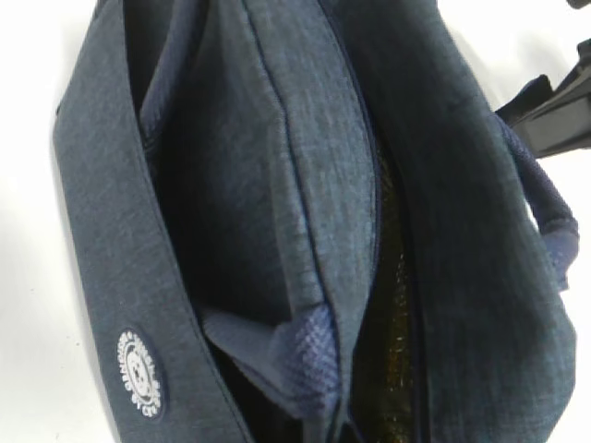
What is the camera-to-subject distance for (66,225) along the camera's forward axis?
276 millimetres

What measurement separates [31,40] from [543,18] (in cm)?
51.2

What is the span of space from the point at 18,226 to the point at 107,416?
0.396 feet

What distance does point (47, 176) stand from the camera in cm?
28.2

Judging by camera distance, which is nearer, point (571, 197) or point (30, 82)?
point (30, 82)

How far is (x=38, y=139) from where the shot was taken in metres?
0.288

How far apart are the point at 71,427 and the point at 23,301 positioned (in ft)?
0.243

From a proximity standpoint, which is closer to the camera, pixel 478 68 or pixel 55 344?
pixel 55 344

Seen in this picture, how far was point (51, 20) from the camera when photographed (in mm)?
314

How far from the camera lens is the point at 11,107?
0.289 meters

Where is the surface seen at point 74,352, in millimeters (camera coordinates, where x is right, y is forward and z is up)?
(-124, 258, -82)

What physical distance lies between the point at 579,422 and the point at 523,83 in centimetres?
31.6

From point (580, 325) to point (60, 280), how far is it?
1.327 feet

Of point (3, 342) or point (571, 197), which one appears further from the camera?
point (571, 197)

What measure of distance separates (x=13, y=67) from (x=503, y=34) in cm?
45.4

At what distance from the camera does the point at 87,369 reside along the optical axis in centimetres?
25.7

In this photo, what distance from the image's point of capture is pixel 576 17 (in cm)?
54.6

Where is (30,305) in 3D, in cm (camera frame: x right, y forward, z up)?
(-14.9, 25.8, -5.6)

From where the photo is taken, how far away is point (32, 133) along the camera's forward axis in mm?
288

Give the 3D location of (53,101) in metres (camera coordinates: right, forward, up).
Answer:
(-0.157, 0.297, 0.069)

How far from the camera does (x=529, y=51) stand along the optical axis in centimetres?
48.9
